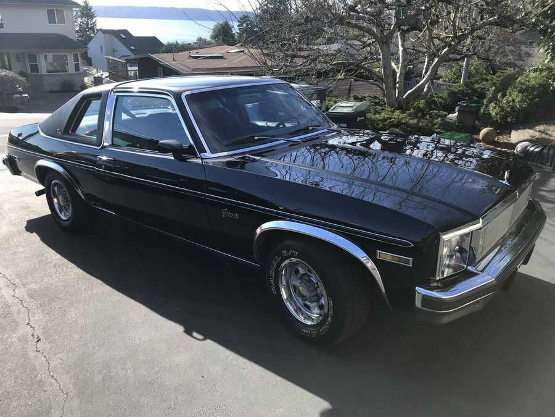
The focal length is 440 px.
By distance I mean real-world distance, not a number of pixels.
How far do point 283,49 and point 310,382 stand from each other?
10105 mm

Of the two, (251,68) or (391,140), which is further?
(251,68)

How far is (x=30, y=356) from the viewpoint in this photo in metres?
3.19

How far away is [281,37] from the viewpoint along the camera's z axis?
11398mm

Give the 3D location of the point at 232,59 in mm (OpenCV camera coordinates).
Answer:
(-2524, -8391, 25016)

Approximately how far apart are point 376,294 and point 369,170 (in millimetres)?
881

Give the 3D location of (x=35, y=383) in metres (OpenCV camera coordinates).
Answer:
(-1.60, 1.16, 2.94)

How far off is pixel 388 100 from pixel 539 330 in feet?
32.1

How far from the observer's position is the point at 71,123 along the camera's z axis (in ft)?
16.1

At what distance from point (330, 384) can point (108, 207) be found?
2.90m

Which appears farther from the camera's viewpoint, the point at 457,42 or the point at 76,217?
the point at 457,42

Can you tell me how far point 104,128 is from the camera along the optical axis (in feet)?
14.3

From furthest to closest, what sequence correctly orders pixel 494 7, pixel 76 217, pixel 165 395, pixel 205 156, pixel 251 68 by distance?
pixel 251 68 > pixel 494 7 > pixel 76 217 > pixel 205 156 > pixel 165 395

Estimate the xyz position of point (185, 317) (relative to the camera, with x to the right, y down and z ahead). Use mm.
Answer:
(-747, 890, 3613)

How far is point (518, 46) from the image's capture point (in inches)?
509

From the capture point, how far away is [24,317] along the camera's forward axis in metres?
3.65

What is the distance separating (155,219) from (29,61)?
40932mm

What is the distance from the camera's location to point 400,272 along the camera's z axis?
2600 mm

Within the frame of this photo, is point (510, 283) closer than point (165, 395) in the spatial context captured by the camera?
No

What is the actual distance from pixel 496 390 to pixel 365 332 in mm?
936

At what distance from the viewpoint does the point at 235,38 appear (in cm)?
1302

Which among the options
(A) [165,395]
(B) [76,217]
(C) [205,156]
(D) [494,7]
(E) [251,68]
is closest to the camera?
(A) [165,395]

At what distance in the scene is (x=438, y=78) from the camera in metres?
19.9
